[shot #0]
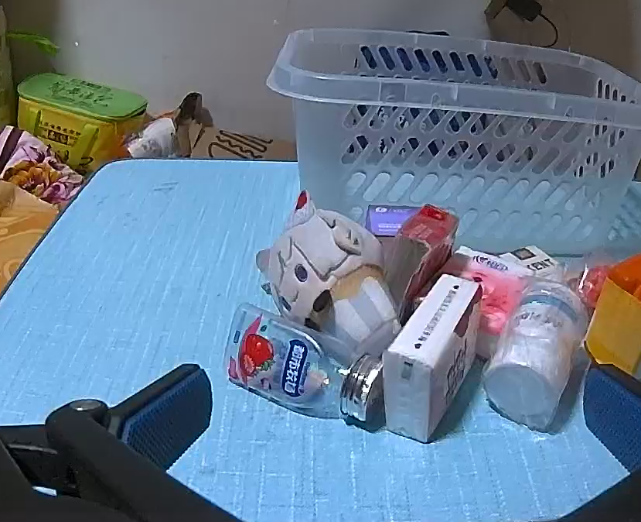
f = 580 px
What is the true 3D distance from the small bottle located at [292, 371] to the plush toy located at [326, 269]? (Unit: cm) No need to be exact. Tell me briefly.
Approximately 5 centimeters.
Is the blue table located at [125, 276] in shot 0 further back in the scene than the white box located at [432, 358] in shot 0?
Yes
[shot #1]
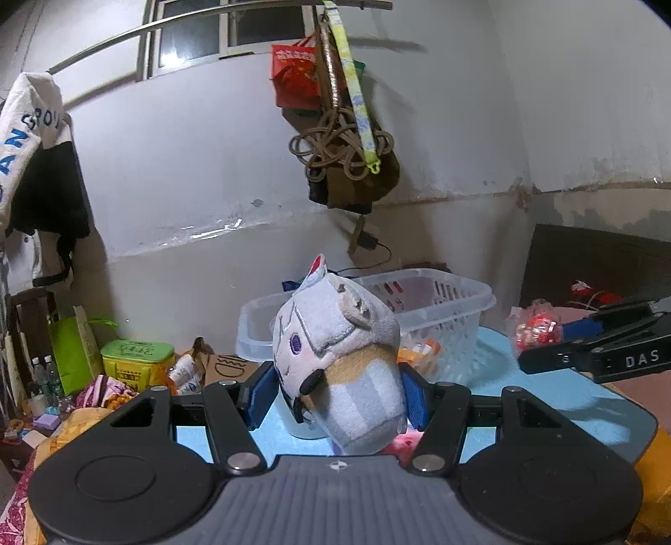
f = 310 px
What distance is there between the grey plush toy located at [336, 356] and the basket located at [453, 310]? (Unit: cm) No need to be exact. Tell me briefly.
roughly 21 centimeters
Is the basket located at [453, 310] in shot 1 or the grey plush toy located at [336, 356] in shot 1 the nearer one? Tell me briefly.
Closer: the grey plush toy
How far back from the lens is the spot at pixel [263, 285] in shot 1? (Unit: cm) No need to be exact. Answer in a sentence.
The spot at pixel [263, 285] in shot 1 sits about 106 centimeters away.
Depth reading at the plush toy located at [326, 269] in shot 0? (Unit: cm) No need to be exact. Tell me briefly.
Estimated at 29 centimeters.
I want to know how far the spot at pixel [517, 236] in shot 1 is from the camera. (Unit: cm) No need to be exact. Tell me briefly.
Approximately 119 centimeters.
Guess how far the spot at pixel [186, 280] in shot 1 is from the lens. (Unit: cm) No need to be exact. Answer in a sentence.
Its depth is about 101 centimeters.
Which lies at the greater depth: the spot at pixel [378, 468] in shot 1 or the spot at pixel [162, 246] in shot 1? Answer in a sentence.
The spot at pixel [162, 246] in shot 1 is deeper.
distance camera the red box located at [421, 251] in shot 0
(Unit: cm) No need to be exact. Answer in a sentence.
The depth is 30 centimeters.
